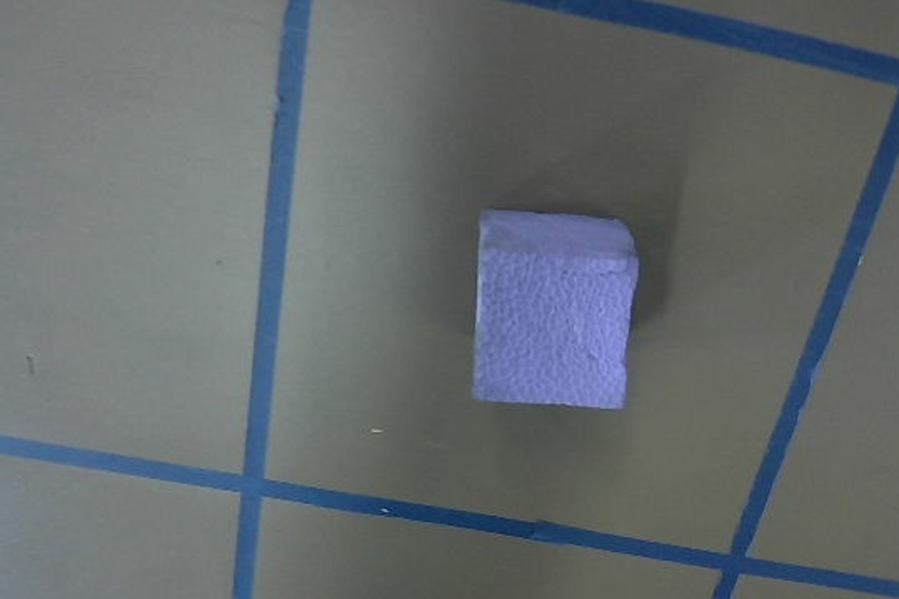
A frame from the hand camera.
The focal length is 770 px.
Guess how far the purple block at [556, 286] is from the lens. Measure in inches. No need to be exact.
11 inches
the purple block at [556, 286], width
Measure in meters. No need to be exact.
0.05 meters
